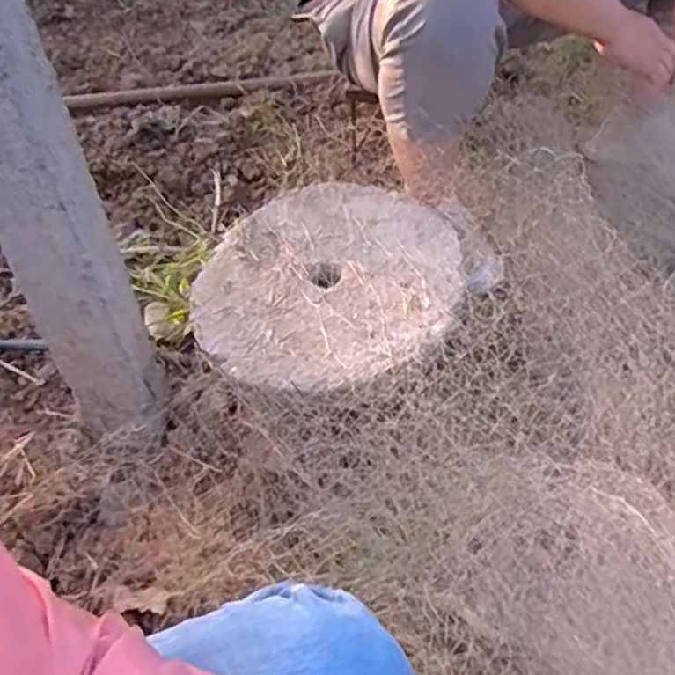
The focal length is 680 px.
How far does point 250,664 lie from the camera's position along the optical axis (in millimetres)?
349

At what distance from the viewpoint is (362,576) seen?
2.389 feet

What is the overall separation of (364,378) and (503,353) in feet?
0.509

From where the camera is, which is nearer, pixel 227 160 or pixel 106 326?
pixel 106 326

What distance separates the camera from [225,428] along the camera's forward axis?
0.846 meters

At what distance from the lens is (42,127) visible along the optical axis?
24.61 inches

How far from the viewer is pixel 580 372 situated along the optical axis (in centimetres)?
72.1

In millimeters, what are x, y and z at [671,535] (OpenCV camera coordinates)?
(315, 186, 668)

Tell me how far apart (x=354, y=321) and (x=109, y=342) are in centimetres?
28.9

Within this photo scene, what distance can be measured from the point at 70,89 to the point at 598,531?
1375mm

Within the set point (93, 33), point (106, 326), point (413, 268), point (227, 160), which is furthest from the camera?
point (93, 33)

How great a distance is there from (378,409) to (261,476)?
0.507 feet

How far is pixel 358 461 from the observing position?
753 mm

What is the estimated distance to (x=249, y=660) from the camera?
0.351 m

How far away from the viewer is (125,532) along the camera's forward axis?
33.14 inches

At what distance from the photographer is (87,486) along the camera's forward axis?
34.19 inches

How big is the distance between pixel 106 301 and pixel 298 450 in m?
0.269

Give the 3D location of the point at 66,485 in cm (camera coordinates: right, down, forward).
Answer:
(-33.9, 18.3, 86.8)

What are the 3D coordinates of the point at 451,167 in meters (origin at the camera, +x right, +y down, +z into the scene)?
(0.137, -0.204, 0.809)

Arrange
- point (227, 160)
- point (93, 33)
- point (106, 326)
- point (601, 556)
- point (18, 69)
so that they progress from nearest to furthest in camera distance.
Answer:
point (18, 69)
point (601, 556)
point (106, 326)
point (227, 160)
point (93, 33)

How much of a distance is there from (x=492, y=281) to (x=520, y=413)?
150mm

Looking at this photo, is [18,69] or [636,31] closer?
[18,69]

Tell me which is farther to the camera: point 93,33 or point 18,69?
point 93,33
